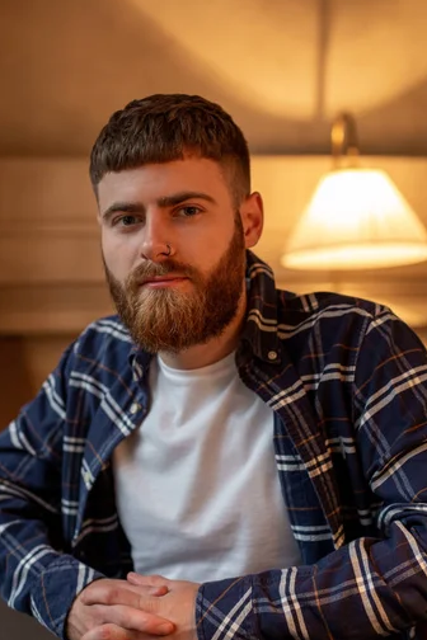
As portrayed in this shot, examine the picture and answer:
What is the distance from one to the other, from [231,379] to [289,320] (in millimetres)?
129

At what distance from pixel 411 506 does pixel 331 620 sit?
7.2 inches

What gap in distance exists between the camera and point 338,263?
5.96 feet

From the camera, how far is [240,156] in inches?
49.8

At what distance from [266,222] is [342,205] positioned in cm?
22

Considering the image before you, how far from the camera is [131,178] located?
1.18 metres

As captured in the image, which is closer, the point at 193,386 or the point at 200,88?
the point at 193,386

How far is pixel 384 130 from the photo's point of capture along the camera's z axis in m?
1.93

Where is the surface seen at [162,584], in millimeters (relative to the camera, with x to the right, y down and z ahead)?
(-67, 347, 1042)

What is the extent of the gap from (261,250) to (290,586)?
999 millimetres

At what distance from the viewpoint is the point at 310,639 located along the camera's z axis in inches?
37.7

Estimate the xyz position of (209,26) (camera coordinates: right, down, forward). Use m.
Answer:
(-0.01, -0.68, 1.88)

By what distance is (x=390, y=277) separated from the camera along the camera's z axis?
6.24 feet

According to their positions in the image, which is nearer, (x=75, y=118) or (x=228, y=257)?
(x=228, y=257)

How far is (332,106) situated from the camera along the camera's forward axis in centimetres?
191

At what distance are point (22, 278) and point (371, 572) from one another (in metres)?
1.11

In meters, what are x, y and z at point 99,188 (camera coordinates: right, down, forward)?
(-0.17, -0.20, 1.24)

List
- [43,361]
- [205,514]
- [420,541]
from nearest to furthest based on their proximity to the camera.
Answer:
[420,541] < [205,514] < [43,361]

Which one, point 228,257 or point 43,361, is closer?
point 228,257

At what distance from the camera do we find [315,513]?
1146mm

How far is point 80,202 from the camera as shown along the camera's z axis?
5.87 feet

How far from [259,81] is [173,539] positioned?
1.13 meters

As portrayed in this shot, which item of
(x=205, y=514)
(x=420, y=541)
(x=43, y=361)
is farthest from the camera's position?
(x=43, y=361)
